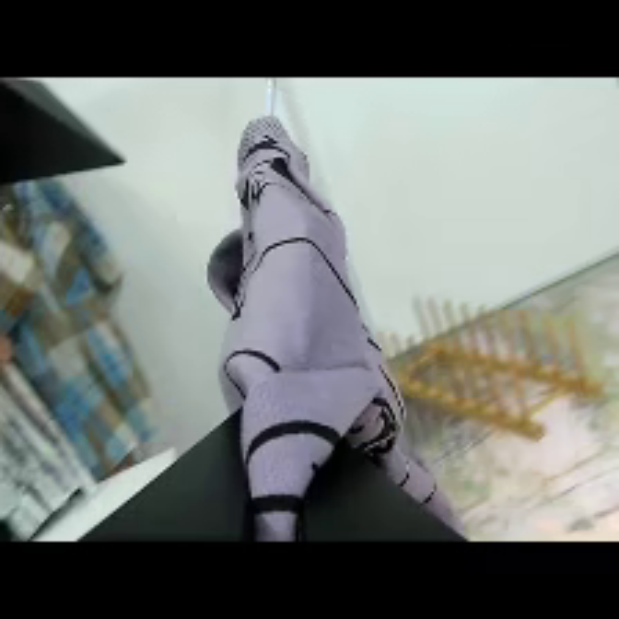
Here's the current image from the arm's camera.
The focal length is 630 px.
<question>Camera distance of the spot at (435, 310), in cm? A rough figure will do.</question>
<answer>About 122 cm.</answer>
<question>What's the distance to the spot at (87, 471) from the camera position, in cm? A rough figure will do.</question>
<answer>That's 115 cm.</answer>
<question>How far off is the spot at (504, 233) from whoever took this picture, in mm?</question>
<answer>Around 1180 mm.</answer>
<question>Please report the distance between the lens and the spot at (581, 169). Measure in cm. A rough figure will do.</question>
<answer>Looks like 116 cm.</answer>
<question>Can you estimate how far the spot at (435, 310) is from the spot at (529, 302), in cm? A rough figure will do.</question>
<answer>Around 17 cm, point to point.</answer>
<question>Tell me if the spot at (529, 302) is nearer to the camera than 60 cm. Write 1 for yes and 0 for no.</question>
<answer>0</answer>
